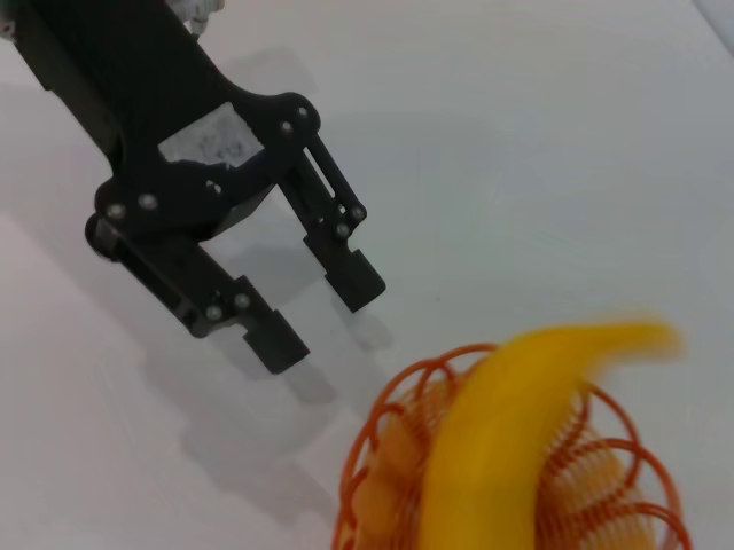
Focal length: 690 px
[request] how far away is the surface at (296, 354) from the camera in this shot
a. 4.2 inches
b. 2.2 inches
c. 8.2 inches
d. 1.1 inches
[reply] c
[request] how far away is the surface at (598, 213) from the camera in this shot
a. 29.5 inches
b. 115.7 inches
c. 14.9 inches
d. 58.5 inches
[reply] c
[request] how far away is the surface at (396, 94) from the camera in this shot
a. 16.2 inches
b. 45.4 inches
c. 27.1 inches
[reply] a
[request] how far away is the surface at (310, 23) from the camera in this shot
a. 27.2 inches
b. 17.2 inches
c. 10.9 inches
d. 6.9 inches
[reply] b
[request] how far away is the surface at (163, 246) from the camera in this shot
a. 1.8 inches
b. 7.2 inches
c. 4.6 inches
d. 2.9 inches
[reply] b
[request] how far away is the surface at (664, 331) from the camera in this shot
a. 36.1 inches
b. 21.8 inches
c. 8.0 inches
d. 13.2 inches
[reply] d
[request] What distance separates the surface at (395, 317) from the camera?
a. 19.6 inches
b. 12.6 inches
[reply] b
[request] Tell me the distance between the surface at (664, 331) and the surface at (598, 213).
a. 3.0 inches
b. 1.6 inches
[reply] a
